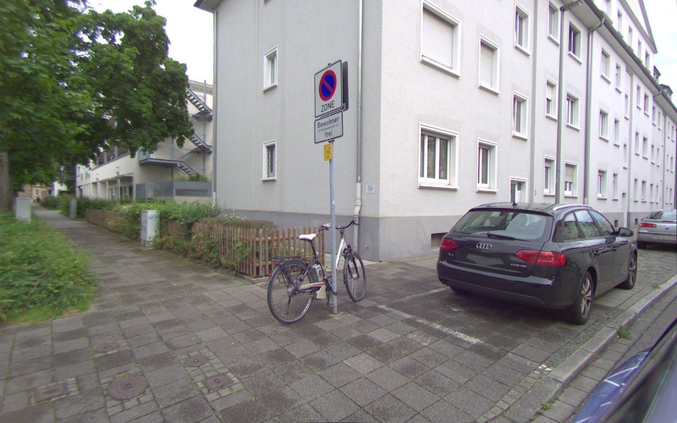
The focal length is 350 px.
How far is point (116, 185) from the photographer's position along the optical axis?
109ft

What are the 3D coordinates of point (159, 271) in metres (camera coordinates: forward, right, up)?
(6.95, -3.47, -1.22)

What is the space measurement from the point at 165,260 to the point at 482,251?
6.96 meters

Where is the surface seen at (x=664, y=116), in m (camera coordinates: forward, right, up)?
(30.45, 28.77, 7.63)

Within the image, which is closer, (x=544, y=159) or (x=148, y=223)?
(x=148, y=223)

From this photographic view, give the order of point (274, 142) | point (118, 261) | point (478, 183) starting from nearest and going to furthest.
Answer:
1. point (118, 261)
2. point (478, 183)
3. point (274, 142)

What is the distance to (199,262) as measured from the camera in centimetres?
779

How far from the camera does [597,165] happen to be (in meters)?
17.8

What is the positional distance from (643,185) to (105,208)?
33.9 m

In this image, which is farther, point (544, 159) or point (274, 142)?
point (544, 159)

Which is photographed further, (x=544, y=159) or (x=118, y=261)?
(x=544, y=159)

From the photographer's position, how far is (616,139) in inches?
790

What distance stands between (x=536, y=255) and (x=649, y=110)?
30.2m

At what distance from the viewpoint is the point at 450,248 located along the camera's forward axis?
479 cm

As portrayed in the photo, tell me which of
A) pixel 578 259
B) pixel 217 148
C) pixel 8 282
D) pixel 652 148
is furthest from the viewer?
pixel 652 148

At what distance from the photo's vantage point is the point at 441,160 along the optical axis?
33.5ft

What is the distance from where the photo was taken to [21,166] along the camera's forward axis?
24.2 m

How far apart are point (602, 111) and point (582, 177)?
397 centimetres

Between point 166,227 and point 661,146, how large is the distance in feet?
127

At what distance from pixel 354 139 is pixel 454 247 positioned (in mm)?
4546

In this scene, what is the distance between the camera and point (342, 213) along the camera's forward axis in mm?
8979

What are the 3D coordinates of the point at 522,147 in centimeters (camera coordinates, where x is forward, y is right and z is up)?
(1291, 694, 214)

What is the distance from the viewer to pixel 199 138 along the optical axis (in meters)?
31.5
